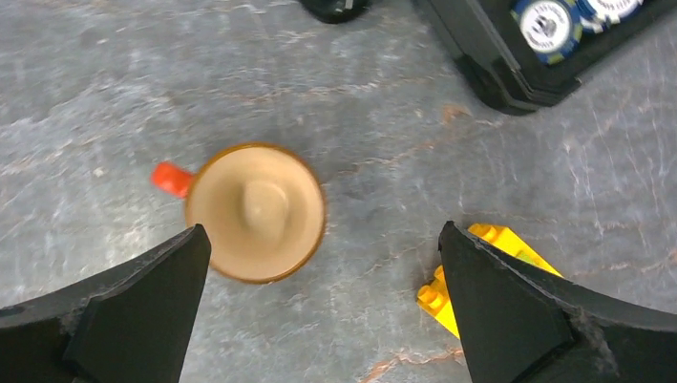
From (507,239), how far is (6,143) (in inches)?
11.16

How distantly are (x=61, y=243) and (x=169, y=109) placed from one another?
97mm

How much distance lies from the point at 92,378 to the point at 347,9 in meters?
0.21

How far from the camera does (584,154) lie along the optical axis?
26.9 centimetres

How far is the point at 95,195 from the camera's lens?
230mm

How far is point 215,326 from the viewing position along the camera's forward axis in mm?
238

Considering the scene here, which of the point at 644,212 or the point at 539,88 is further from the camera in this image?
the point at 644,212

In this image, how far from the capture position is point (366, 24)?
250 millimetres

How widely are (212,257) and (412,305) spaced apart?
5.08 inches

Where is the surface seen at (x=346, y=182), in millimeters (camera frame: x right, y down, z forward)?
(4, -5, 249)

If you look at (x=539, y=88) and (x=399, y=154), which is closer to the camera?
(x=539, y=88)

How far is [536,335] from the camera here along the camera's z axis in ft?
0.27

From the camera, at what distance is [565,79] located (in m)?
0.21

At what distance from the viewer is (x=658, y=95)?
0.28 meters

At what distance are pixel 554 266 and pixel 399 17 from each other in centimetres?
18.5

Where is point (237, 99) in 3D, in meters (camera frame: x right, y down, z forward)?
(-0.059, -0.054, 0.240)

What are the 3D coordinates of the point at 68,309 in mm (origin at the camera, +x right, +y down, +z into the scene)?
(-49, 22, 74)

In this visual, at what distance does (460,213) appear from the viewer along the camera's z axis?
25.8cm

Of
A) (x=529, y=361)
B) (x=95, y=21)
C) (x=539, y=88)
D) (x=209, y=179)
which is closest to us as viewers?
(x=529, y=361)

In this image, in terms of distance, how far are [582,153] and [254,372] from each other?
0.809 ft

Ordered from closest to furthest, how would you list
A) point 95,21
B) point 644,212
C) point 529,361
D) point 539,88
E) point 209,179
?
1. point 529,361
2. point 209,179
3. point 539,88
4. point 95,21
5. point 644,212

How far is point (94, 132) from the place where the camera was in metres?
0.23
